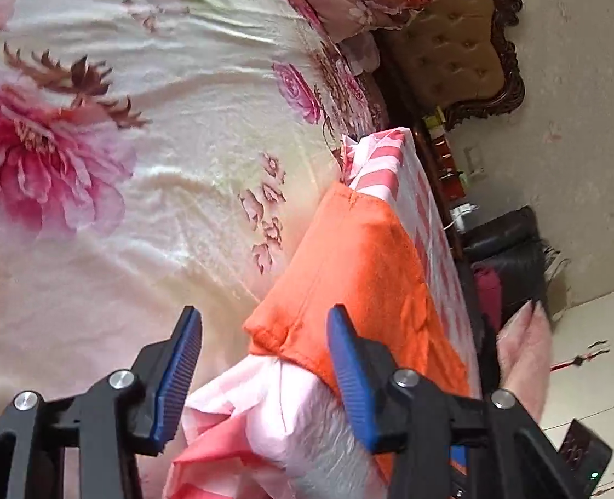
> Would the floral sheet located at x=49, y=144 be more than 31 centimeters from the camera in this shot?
no
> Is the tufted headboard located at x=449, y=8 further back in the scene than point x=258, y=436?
yes
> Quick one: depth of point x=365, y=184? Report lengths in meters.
roughly 0.331 meters
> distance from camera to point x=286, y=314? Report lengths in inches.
roughly 6.0 inches
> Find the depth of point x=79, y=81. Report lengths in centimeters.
roughly 17.5 centimeters
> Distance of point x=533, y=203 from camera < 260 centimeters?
yes
